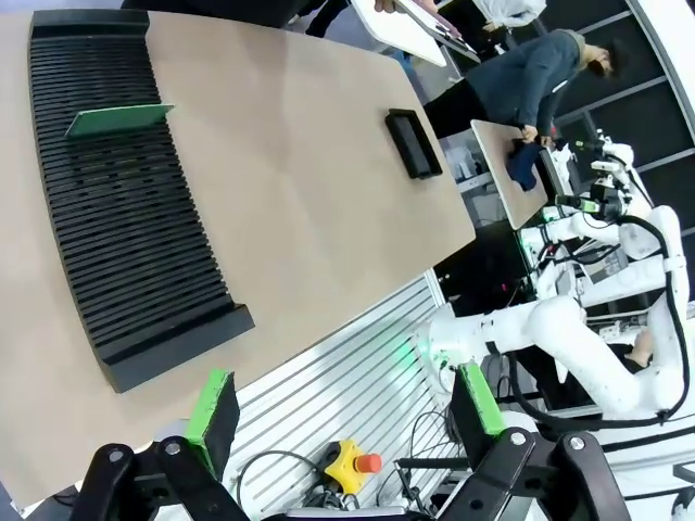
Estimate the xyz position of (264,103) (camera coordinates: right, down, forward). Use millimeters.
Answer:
(-140, -275, 619)

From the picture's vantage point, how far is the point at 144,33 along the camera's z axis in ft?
1.44

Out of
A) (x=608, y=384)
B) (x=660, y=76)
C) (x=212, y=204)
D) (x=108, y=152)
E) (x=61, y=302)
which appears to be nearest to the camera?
(x=61, y=302)

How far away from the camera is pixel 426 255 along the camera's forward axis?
86.8cm

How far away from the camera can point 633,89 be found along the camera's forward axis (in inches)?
125.36

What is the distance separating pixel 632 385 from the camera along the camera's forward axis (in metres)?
0.70

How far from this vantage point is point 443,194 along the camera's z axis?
3.368 feet

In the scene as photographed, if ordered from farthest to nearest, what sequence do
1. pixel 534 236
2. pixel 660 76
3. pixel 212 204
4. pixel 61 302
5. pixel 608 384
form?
pixel 660 76, pixel 534 236, pixel 608 384, pixel 212 204, pixel 61 302

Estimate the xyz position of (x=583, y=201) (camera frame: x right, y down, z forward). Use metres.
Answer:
(0.578, -0.159, 0.835)

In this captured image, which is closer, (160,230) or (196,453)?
(196,453)

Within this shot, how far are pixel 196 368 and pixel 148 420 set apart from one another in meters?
0.09

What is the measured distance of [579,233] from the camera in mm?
1732

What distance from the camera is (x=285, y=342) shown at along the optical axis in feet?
1.74

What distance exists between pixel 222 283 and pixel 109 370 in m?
0.17

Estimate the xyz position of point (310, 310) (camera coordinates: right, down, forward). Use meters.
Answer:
(-0.055, 0.066, 0.579)

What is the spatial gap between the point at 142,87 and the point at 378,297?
515 millimetres

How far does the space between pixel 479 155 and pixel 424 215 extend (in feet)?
5.38

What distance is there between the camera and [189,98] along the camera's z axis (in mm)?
508

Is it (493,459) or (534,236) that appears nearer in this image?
(493,459)

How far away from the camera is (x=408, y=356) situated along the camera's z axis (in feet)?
3.20

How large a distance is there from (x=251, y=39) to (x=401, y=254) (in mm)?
518

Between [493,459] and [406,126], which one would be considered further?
[406,126]

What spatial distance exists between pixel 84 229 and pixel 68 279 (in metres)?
0.06
